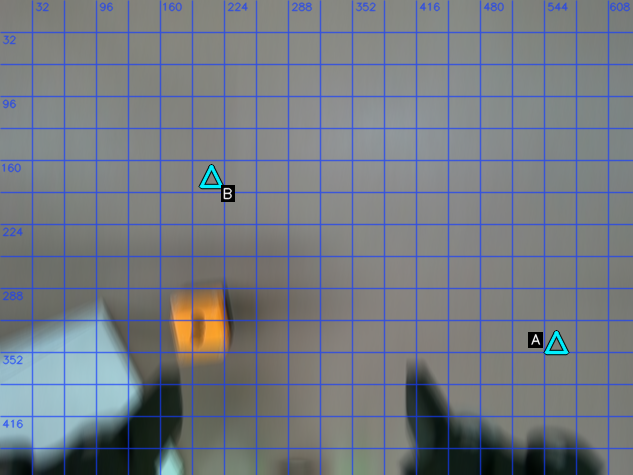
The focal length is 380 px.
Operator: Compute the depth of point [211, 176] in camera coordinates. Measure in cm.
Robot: 59.9 cm
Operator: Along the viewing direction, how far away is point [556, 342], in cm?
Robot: 63.8 cm
